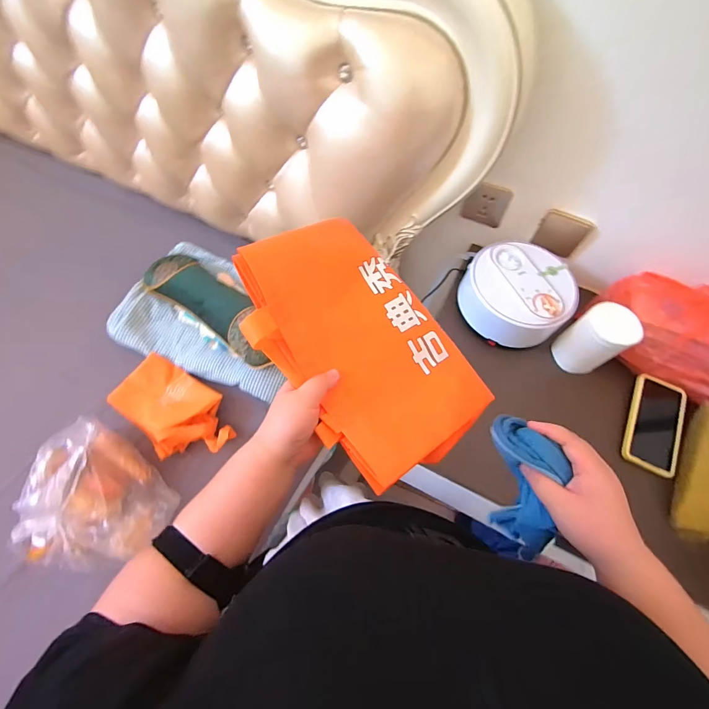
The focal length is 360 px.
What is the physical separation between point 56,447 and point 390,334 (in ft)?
2.295

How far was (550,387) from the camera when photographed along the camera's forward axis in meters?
0.727

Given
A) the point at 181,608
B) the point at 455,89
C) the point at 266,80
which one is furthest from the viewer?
the point at 266,80

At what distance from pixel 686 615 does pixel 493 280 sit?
0.512 meters

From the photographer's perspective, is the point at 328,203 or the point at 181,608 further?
the point at 328,203

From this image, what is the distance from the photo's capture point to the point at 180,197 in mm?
948

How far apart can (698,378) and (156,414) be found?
1.059 metres

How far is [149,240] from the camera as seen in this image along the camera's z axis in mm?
1300

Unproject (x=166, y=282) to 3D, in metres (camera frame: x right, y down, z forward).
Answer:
(-0.454, -0.174, 0.859)

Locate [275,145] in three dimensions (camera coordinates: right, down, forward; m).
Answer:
(-0.157, -0.416, 0.708)

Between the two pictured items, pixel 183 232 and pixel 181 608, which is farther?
pixel 183 232

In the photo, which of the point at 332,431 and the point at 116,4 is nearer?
the point at 332,431

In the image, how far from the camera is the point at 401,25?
0.482 metres

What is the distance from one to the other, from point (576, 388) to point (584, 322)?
0.493ft

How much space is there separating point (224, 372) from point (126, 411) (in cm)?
22.2

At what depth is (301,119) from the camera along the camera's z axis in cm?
63.0

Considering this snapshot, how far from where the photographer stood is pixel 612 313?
0.595m

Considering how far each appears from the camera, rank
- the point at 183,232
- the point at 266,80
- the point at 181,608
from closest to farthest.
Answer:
the point at 181,608
the point at 266,80
the point at 183,232

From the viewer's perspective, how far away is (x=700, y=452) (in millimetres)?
587

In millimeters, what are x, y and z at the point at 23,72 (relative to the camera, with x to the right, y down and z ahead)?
(-775, -662, 835)

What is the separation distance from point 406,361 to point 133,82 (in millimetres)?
827

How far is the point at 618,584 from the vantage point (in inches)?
11.40

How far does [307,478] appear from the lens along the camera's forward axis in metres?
0.921
